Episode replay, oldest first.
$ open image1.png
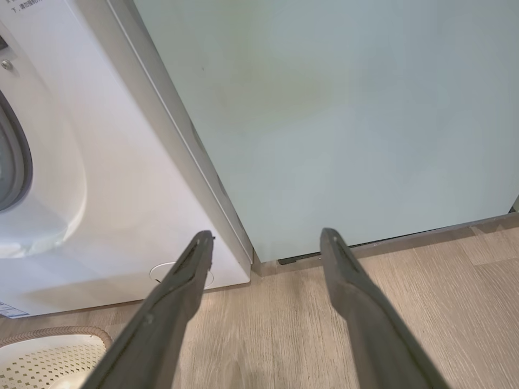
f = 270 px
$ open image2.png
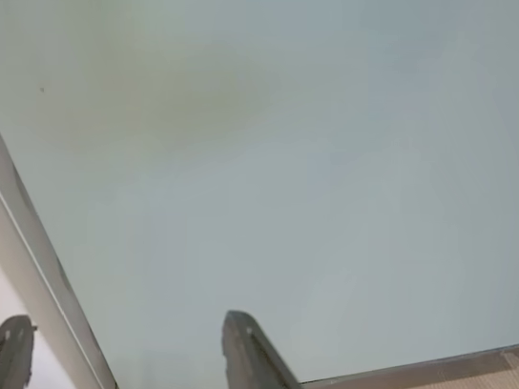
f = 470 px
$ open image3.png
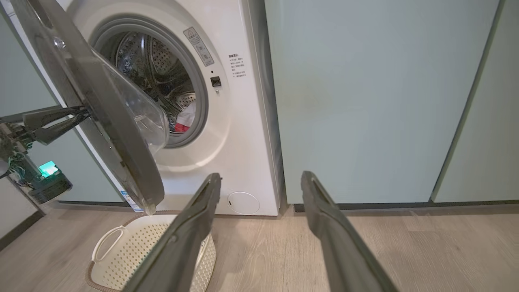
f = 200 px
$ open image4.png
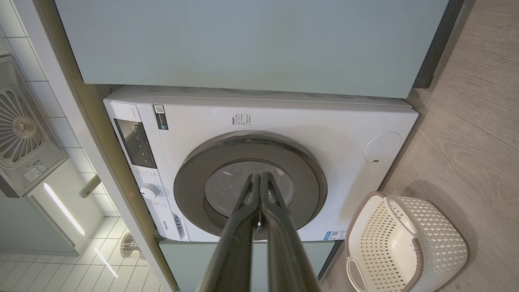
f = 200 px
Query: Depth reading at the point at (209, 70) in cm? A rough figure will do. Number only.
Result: 45
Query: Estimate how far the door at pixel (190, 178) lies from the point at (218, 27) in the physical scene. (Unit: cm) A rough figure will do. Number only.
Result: 41
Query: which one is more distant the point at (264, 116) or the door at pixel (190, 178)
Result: door at pixel (190, 178)
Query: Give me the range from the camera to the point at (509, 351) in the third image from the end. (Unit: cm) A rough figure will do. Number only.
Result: 58
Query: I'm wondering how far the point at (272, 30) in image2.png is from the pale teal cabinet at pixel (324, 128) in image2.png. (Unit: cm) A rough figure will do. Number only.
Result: 7
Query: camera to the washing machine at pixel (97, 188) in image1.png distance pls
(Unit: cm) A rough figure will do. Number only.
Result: 32
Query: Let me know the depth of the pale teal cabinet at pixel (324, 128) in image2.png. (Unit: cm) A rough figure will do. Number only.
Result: 29
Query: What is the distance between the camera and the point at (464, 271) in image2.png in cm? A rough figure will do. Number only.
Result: 40
